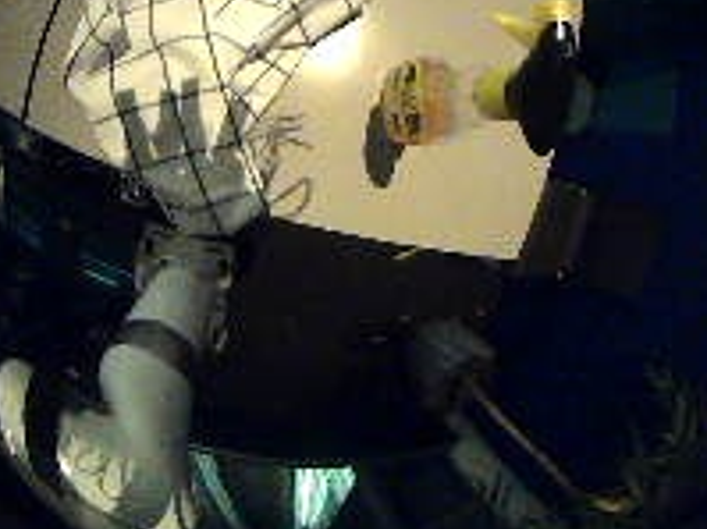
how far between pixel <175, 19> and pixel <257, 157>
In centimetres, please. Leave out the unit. 17
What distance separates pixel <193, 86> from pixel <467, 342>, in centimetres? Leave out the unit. 179
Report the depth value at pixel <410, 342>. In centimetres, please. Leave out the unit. 177
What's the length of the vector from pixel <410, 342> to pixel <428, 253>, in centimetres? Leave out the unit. 61
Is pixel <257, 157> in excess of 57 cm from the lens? No
